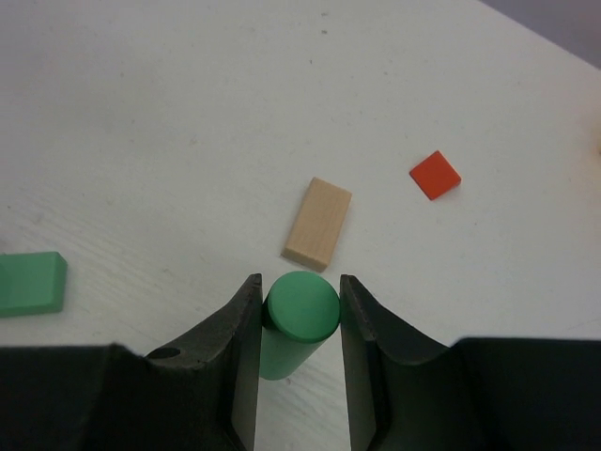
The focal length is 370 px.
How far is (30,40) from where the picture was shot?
0.269m

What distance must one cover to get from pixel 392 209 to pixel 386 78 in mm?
142

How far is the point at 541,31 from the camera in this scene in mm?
483

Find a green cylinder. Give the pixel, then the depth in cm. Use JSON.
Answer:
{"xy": [299, 315], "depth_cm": 12.7}

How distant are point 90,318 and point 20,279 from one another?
0.128ft

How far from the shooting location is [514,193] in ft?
1.036

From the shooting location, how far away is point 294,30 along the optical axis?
34.2 centimetres

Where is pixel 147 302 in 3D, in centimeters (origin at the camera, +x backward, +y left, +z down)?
(-20.8, 9.1, 4.0)

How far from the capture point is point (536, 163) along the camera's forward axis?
1.117ft

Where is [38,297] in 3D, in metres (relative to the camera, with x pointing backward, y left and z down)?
(-0.186, 0.137, 0.033)

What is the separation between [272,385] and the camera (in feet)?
0.665

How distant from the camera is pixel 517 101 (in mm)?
377

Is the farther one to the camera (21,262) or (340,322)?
(21,262)

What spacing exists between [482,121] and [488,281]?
16.5cm

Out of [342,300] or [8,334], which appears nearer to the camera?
[342,300]

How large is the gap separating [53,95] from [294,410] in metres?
0.261

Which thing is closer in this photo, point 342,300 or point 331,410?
point 342,300

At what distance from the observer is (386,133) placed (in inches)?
12.21

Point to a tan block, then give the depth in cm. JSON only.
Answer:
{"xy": [318, 223], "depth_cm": 23.9}
